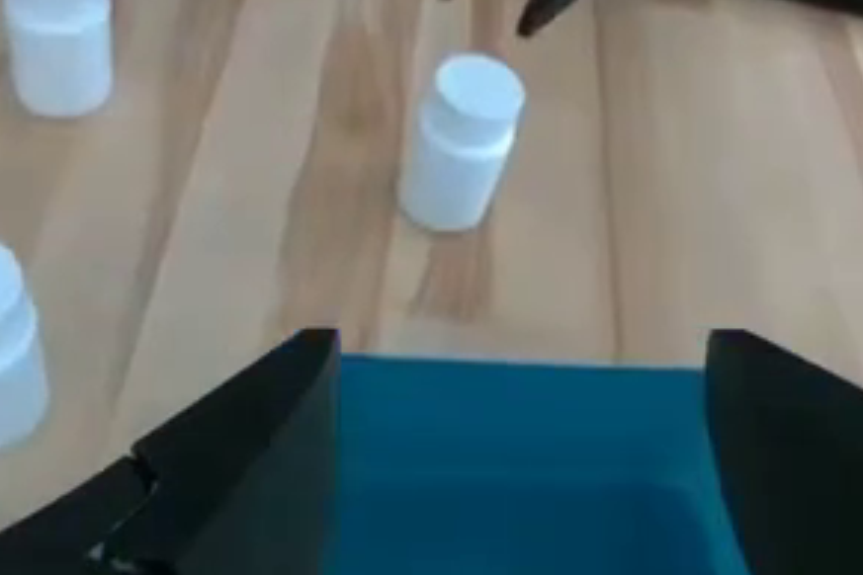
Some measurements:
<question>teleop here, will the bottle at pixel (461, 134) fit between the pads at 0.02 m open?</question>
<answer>no</answer>
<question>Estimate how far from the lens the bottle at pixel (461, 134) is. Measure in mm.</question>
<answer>375 mm</answer>
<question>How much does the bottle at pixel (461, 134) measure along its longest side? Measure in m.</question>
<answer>0.076 m</answer>
